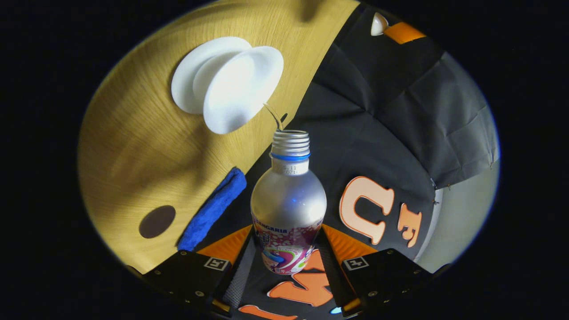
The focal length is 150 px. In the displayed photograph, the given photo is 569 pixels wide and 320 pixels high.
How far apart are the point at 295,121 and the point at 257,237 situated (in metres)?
0.540

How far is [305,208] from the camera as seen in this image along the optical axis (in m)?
0.085

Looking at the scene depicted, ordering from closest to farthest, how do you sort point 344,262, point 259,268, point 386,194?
point 344,262, point 259,268, point 386,194

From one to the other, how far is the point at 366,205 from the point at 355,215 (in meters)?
0.065

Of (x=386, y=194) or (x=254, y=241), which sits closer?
(x=254, y=241)

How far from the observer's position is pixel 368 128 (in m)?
0.505

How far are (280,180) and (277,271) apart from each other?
13.3 cm

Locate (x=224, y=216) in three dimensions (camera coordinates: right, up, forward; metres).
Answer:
(-0.189, -0.185, 0.385)

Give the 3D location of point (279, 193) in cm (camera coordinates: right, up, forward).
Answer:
(-0.4, -2.1, 8.7)

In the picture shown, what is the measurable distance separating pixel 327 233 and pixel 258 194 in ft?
0.242

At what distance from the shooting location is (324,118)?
54.8 centimetres

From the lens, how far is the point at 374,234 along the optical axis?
38.4cm

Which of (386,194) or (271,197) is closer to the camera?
(271,197)

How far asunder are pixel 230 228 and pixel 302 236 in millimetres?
369

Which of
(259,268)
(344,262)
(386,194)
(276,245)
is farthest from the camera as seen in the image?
(386,194)

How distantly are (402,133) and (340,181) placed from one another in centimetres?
39.3

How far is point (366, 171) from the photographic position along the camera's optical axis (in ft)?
1.583

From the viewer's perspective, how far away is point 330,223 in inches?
15.35

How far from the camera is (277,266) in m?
0.112

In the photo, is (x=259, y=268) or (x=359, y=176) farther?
(x=359, y=176)

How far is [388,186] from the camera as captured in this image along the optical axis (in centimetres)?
46.6

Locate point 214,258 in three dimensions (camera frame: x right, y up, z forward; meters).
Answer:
(-0.045, -0.068, 0.062)

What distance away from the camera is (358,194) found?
43.5 centimetres
